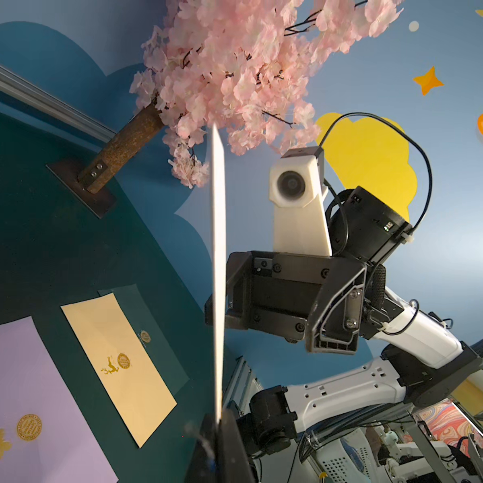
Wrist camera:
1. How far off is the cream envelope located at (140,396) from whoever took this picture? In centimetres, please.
41.8 cm.
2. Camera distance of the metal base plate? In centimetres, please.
60.3 cm.
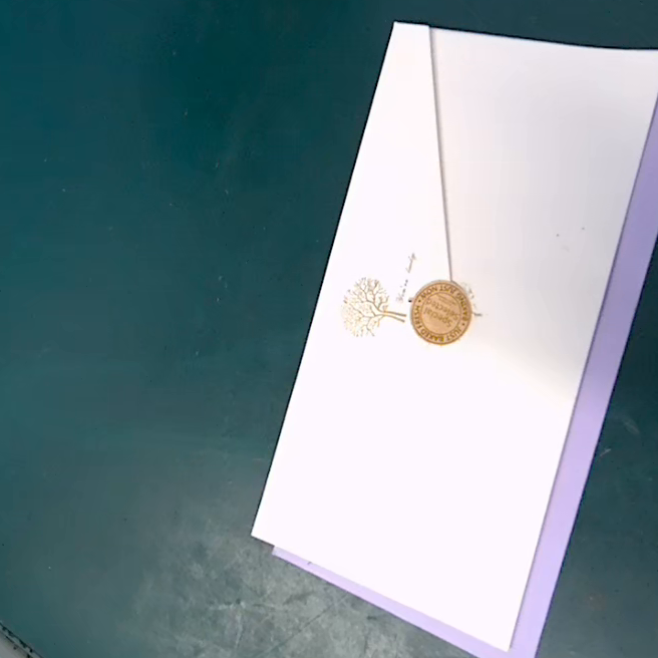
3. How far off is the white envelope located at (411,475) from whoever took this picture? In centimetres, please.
28.0 cm.
